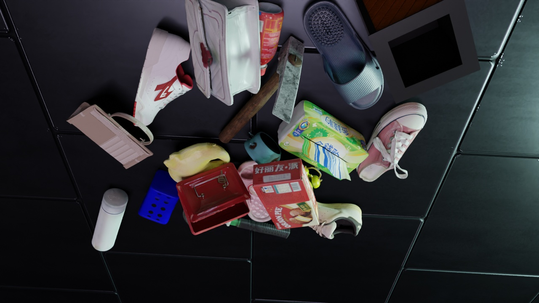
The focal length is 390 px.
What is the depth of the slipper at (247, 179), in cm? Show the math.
Edges: (246, 161), (260, 222)
True size across the view ≈ 16.7 cm
Apparent size = √((260 − 246)² + (222 − 161)²) = 63 px
Depth = focal length × true size ÷ apparent size = 390 × 16.7 ÷ 63 = 103.4 cm
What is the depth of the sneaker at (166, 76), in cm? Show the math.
Edges: (171, 33), (147, 125)
True size across the view ≈ 20.3 cm
Apparent size = √((171 − 147)² + (125 − 33)²) = 95 px
Depth = focal length × true size ÷ apparent size = 390 × 20.3 ÷ 95 = 83.3 cm
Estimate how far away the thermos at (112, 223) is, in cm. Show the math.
Edges: (118, 188), (99, 251)
True size across the view ≈ 19.1 cm
Apparent size = √((118 − 99)² + (251 − 188)²) = 66 px
Depth = focal length × true size ÷ apparent size = 390 × 19.1 ÷ 66 = 112.9 cm
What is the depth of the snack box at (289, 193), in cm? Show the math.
Edges: (278, 161), (289, 228)
True size across the view ≈ 16.6 cm
Apparent size = √((289 − 278)² + (228 − 161)²) = 68 px
Depth = focal length × true size ÷ apparent size = 390 × 16.6 ÷ 68 = 95.2 cm
